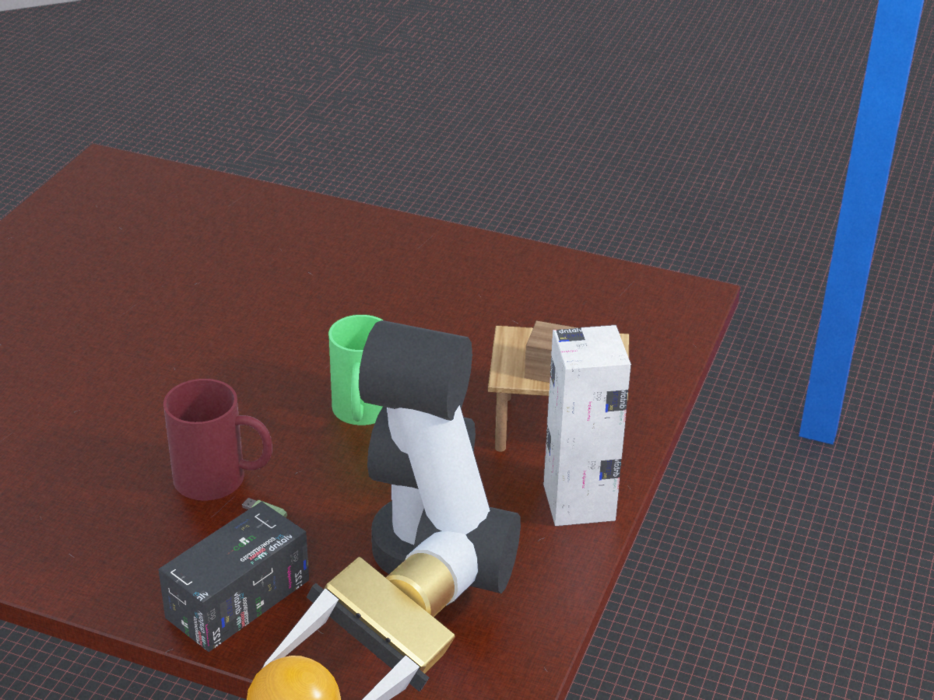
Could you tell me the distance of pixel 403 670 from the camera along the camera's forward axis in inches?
53.18

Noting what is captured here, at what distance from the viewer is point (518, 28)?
4343mm

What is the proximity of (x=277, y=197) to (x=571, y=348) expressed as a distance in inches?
29.40

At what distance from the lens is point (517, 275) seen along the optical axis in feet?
6.648

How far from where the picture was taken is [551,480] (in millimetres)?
1651

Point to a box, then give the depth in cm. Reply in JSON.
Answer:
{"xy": [234, 575], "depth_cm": 148.9}

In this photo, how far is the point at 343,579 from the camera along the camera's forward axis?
1.401 m

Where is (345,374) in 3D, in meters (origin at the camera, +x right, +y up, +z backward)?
(-0.134, -0.027, -1.741)

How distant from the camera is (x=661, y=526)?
2743 mm

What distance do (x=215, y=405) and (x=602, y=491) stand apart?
42.2 centimetres

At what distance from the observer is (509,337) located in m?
1.758

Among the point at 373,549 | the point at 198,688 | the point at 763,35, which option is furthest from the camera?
the point at 763,35

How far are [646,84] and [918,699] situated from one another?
206.9cm

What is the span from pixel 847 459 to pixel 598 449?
142.1 centimetres

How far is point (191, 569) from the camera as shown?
4.903 ft

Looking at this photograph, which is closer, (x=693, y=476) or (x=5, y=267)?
(x=5, y=267)

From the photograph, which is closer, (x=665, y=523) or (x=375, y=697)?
(x=375, y=697)

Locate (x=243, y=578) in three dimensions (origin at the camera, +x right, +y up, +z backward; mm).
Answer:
(-212, -216, -1493)
